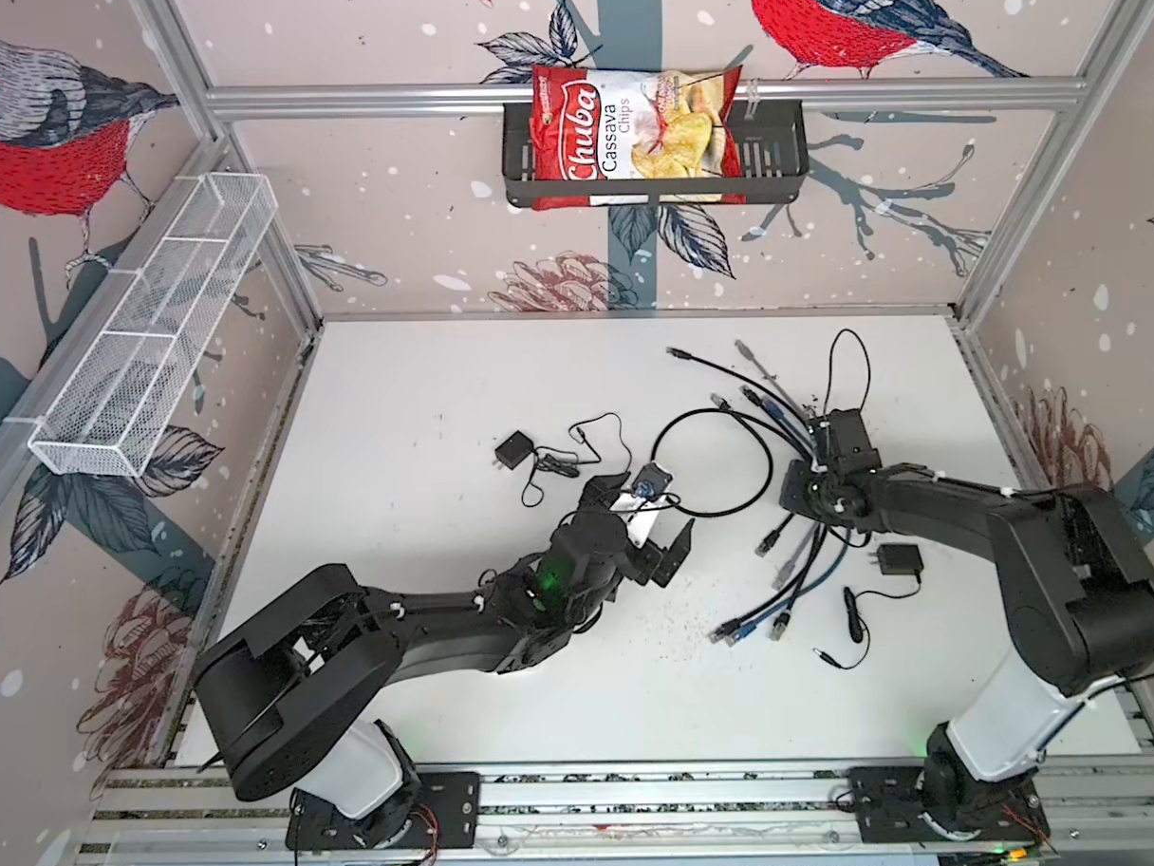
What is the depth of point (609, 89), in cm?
88.5
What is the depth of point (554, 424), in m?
1.08
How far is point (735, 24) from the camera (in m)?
0.93
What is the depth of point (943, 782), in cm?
65.6
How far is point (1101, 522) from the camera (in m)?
0.51
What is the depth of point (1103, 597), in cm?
48.9
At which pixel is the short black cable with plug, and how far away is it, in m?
(857, 627), 0.865 m
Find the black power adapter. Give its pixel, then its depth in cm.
(513, 449), 104.0 cm
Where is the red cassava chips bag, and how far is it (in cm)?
(587, 122), 90.9 cm
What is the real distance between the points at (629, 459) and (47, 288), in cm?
73.3
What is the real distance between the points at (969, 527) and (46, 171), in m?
0.96
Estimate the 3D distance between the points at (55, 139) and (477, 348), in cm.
65.1
